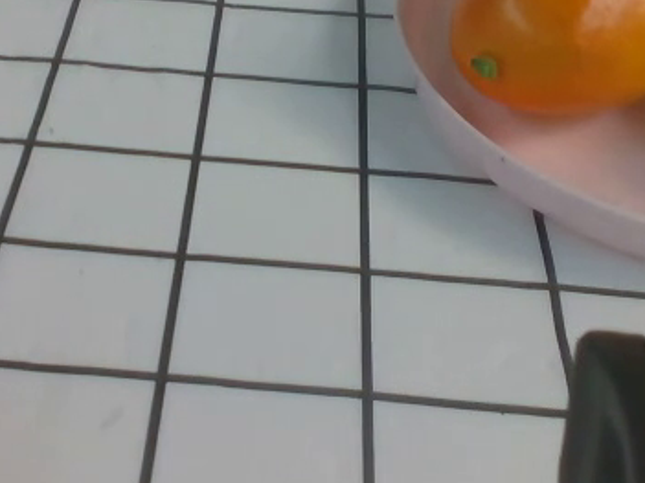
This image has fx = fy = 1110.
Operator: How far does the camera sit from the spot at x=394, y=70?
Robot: approx. 13.9 inches
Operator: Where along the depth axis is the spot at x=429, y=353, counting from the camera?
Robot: approx. 10.8 inches
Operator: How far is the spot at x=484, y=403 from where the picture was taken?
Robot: approx. 10.5 inches
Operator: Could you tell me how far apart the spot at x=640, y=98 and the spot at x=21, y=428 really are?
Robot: approx. 8.3 inches
